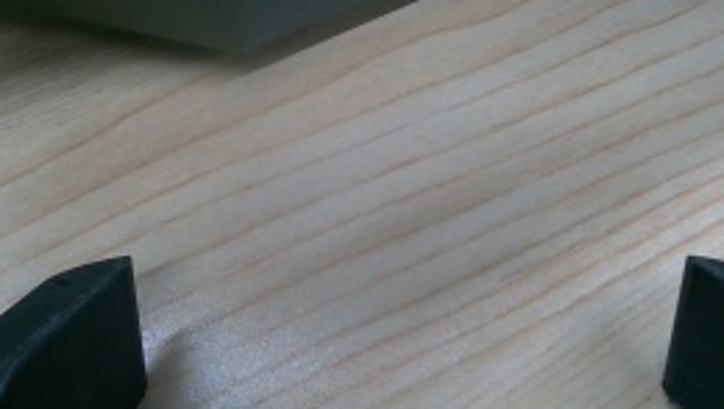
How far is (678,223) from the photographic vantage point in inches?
4.01

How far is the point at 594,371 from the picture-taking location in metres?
0.088

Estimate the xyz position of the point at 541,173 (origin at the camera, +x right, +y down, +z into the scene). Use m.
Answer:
(0.031, -0.005, 0.107)

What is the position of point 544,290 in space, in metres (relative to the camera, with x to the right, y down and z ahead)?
(0.028, 0.014, 0.095)

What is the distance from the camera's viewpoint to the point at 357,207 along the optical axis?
0.102 meters

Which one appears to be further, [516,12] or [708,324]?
[516,12]

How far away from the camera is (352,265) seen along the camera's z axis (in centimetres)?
9.6

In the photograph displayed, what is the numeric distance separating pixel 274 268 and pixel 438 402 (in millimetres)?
33

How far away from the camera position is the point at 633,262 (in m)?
0.098

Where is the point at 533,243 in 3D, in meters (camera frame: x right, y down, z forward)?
(0.028, 0.007, 0.099)

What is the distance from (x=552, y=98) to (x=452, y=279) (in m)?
0.044

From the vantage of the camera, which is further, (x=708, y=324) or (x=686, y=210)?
(x=686, y=210)

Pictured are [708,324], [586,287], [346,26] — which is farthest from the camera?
[346,26]

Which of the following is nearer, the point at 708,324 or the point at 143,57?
the point at 708,324

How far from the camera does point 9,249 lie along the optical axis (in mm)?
97

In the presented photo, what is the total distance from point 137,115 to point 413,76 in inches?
2.07

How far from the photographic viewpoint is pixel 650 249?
0.099m

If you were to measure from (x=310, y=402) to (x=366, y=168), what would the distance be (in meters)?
0.042

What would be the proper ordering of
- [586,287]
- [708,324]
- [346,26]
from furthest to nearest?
[346,26] > [586,287] > [708,324]

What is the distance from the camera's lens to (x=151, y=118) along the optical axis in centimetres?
11.2

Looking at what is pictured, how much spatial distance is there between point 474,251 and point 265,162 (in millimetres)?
39

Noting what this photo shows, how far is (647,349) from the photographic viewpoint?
90 millimetres

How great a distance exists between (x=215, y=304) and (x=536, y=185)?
0.057 meters
